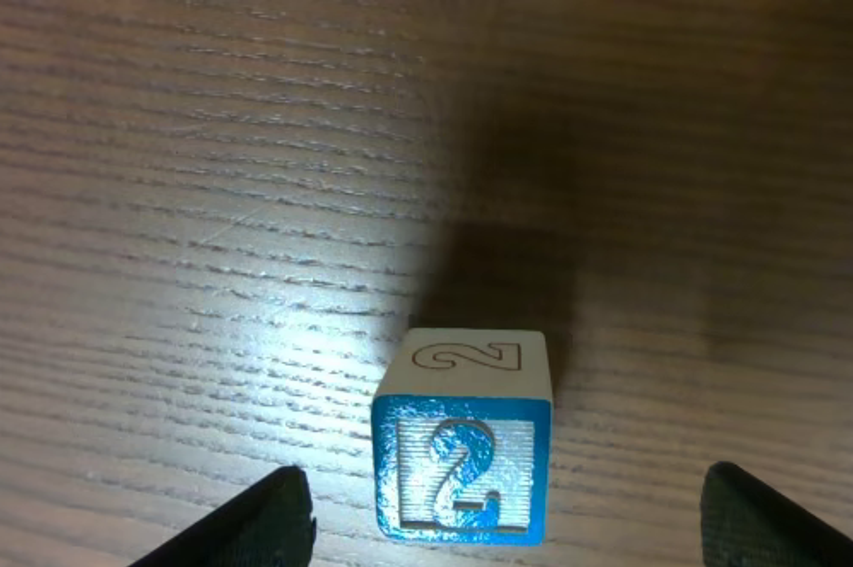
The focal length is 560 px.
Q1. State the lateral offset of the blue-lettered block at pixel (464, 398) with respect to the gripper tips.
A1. left by 0.5 centimetres

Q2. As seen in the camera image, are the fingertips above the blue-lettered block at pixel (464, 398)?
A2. no

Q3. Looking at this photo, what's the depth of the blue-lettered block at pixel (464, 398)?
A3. 8.8 centimetres

